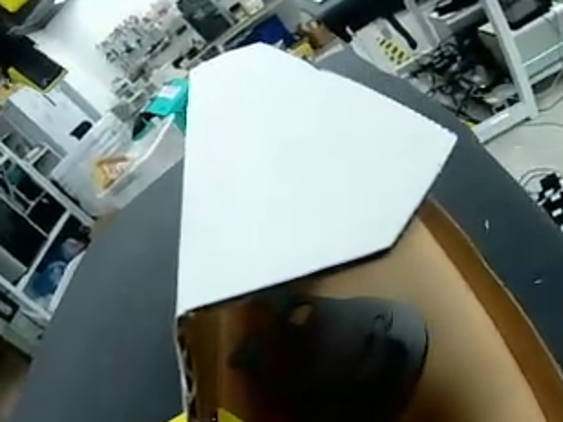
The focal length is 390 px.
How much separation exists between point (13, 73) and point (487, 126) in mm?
1608

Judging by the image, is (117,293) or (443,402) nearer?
(443,402)

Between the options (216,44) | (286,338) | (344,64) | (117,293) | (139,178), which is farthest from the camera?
(216,44)

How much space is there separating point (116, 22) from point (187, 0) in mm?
1115

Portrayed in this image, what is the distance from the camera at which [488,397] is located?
12.0cm

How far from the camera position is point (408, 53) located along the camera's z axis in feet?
7.535

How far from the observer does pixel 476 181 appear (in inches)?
9.00

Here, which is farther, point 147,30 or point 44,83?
point 147,30

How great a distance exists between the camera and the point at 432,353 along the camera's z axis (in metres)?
0.146

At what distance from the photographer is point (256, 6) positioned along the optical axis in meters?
4.162

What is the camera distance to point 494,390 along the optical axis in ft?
0.397

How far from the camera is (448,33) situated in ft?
5.872

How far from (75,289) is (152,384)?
42.0 cm

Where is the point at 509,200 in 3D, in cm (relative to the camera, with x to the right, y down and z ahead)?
(13.6, -1.2, 20.2)

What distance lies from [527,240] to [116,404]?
329mm

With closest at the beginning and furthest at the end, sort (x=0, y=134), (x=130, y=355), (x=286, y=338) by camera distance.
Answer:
(x=286, y=338) < (x=130, y=355) < (x=0, y=134)

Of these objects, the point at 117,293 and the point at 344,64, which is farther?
the point at 344,64

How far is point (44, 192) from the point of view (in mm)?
3349

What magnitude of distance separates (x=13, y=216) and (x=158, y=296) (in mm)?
3308

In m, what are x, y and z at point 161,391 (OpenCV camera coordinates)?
(-0.088, 0.136, 0.257)

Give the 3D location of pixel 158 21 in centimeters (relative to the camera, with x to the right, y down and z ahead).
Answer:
(-145.8, -253.7, 442.5)

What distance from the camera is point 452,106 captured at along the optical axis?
1730mm

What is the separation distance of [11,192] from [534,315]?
4.199 m
